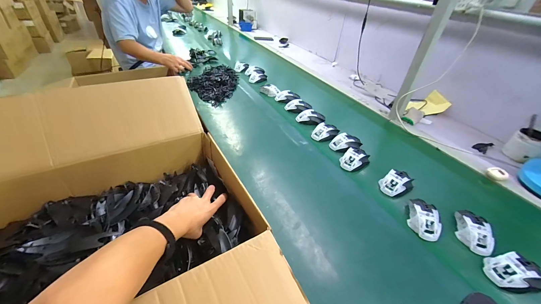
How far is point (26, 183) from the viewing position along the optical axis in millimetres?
487

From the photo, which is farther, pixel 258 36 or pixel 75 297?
pixel 258 36

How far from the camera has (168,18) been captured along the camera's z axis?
7.870 feet

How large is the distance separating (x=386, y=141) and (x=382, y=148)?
0.047 meters

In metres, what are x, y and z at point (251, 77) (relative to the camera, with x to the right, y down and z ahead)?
(-0.100, -0.386, 1.184)

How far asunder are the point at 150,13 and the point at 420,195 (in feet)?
5.870

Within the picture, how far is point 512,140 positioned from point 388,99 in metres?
0.466

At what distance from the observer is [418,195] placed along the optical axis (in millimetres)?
890

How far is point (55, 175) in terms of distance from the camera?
51.3 centimetres

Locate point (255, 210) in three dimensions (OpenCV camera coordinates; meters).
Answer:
(-0.029, 0.116, 0.450)

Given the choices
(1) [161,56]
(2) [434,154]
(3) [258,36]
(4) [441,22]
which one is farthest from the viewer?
(3) [258,36]

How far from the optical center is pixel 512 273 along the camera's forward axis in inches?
17.76

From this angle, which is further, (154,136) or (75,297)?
(154,136)

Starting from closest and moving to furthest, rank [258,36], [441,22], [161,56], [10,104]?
1. [10,104]
2. [441,22]
3. [161,56]
4. [258,36]

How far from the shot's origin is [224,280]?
1.115ft

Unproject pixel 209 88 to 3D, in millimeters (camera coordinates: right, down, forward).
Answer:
(-279, -292, 1052)

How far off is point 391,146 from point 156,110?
2.874 ft

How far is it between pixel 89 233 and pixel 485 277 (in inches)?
31.91

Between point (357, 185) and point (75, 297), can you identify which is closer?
point (75, 297)

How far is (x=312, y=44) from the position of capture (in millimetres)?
1737

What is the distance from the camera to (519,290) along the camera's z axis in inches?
17.25

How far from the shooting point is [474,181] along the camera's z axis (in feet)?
2.388

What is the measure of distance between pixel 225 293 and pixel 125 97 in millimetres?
533
